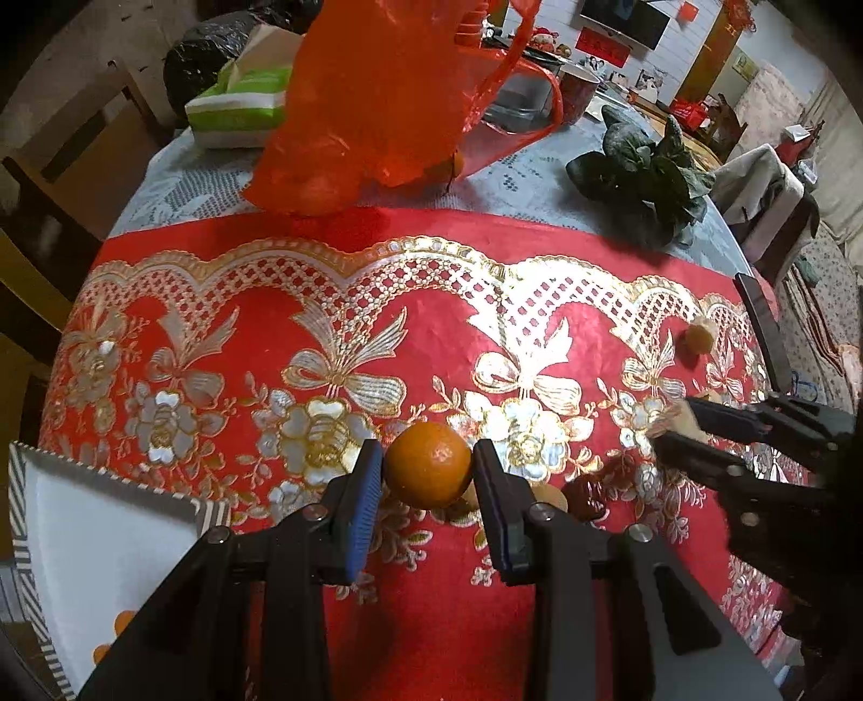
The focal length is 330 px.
Measured across, the orange at pixel <426, 463> comes to 2.9 cm.
Ranking the red plastic bag at pixel <384, 96> and the orange at pixel <426, 463> by depth, the farther comes out as the red plastic bag.
